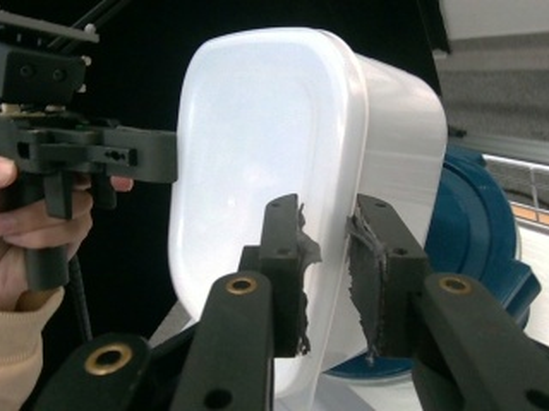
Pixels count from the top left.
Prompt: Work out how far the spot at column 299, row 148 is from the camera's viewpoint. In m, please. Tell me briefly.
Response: Close to 0.121 m.

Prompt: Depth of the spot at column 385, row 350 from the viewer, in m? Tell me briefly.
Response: Its depth is about 0.074 m.

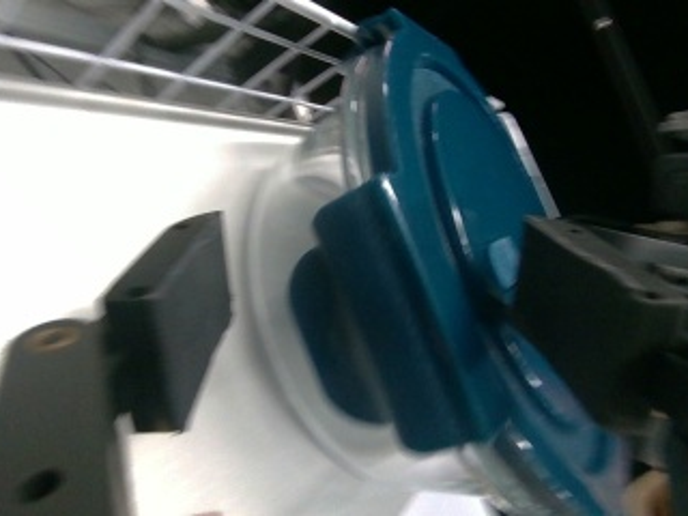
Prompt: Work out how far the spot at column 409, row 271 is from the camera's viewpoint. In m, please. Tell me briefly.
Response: Close to 0.093 m.

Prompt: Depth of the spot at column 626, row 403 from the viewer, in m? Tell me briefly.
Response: Its depth is about 0.077 m.

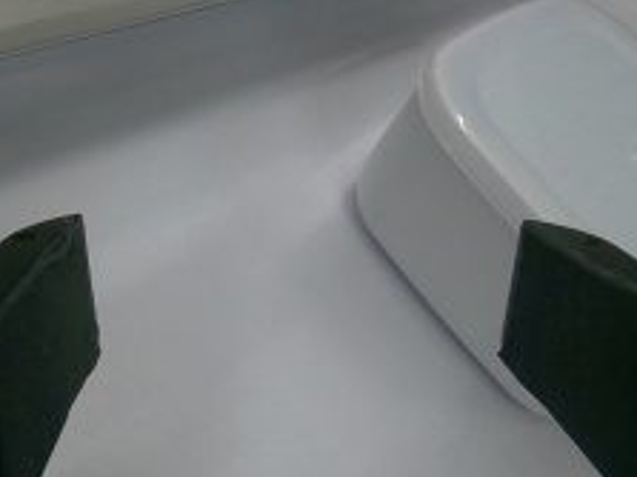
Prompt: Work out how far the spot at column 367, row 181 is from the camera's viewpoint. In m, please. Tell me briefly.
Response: Close to 0.214 m.

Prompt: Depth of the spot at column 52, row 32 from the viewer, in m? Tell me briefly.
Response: Its depth is about 0.203 m.

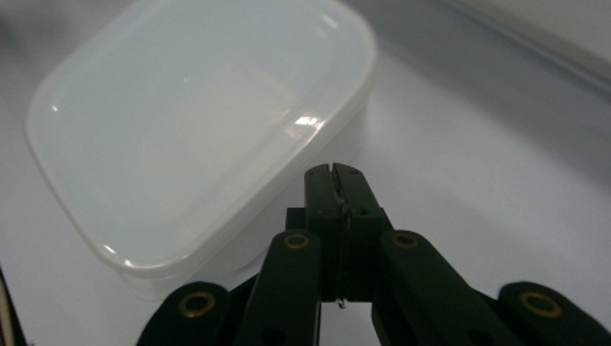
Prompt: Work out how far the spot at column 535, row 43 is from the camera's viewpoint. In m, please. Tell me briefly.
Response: Close to 0.163 m.

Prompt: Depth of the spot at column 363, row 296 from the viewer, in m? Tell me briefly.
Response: Its depth is about 0.080 m.

